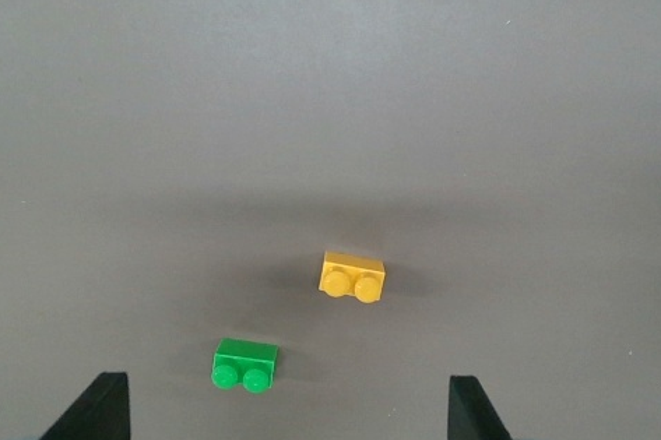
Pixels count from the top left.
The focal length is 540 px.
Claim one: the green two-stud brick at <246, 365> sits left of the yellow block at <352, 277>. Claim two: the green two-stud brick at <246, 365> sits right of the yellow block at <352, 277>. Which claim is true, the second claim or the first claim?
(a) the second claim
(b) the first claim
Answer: (b) the first claim
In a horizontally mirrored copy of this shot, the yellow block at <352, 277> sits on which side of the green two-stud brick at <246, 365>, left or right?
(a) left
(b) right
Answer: (a) left
